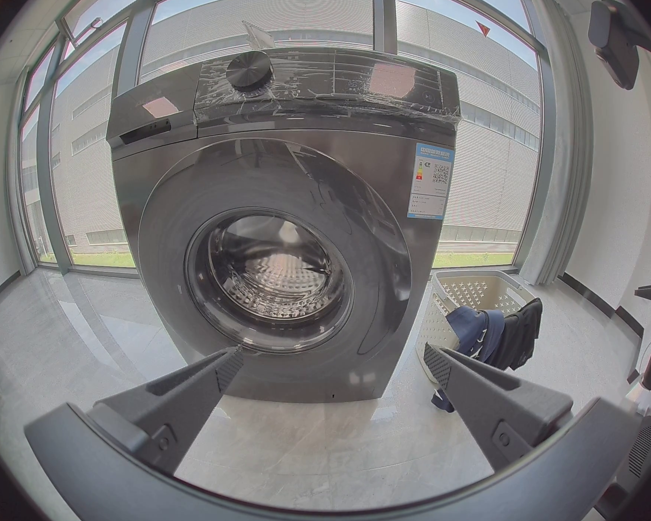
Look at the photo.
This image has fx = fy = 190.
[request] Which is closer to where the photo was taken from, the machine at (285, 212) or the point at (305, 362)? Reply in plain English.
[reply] Measured from the camera, the closer of the machine at (285, 212) and the point at (305, 362) is the machine at (285, 212).
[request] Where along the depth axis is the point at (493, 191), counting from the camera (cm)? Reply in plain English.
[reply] Seen from the camera, the point at (493, 191) lies at a depth of 104.0cm.
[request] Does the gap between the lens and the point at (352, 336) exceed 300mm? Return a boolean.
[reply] true
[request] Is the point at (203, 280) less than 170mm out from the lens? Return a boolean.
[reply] false
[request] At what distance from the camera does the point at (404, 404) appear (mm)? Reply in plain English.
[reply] Along the camera's viewing axis, the point at (404, 404) is 529mm out.
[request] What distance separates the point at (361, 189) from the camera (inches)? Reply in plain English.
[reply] The range from the camera to the point at (361, 189) is 9.6in.
